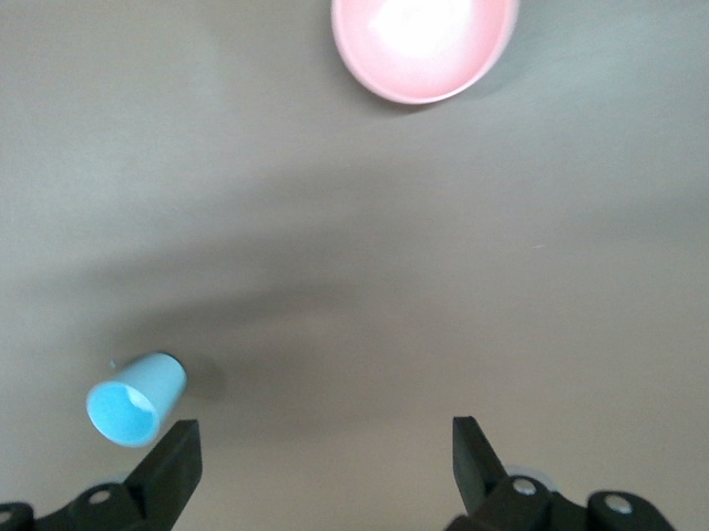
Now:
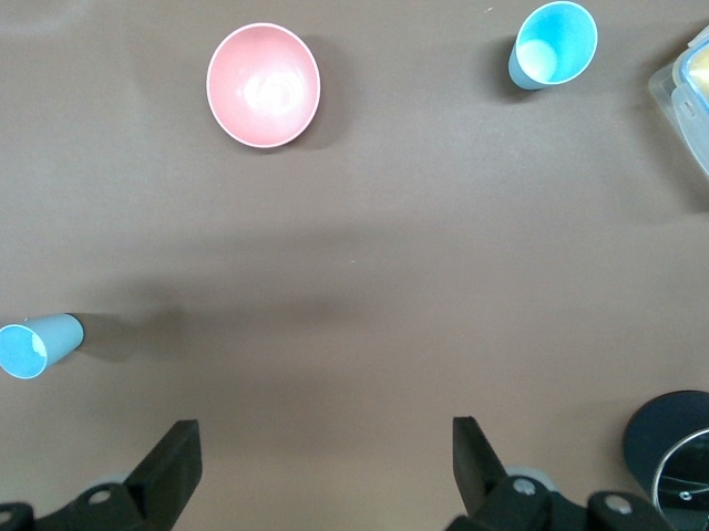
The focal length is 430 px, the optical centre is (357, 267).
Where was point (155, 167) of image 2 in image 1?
[254, 152]
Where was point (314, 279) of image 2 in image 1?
[485, 275]
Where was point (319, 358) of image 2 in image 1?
[495, 374]
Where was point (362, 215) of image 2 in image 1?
[553, 180]
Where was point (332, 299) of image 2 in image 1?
[512, 297]
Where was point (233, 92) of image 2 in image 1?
[365, 25]
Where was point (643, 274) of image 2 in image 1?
out of view
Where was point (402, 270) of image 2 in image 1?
[611, 249]
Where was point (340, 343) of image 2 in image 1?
[523, 352]
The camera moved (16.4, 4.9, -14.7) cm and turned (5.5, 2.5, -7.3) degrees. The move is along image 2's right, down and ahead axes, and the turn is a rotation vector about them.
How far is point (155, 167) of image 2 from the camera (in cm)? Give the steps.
In image 1: (254, 152)
Lens distortion: small
With the camera's turn undone = (254, 152) rotated by (-5.5, -2.5, 7.3) degrees = (249, 181)
Shift in x = 249 - 155 = 94 px
Pixels from centre = 249 - 357 = -108 px
Depth = (focal length * move right - pixels from centre * move ahead) / shift = (430 * 16.4 - (-108) * (-14.7)) / 94 = (7052 - 1587.6) / 94 = 5464.4 / 94 = 58.1 cm
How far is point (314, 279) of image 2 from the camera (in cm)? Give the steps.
In image 1: (485, 275)
Lens distortion: small
With the camera's turn undone = (485, 275) rotated by (-5.5, -2.5, 7.3) degrees = (461, 331)
Shift in x = 461 - 314 = 147 px
Pixels from centre = 461 - 357 = 104 px
Depth = (focal length * move right - pixels from centre * move ahead) / shift = (430 * 16.4 - 104 * (-14.7)) / 147 = (7052 - (-1528.8)) / 147 = 8580.8 / 147 = 58.4 cm
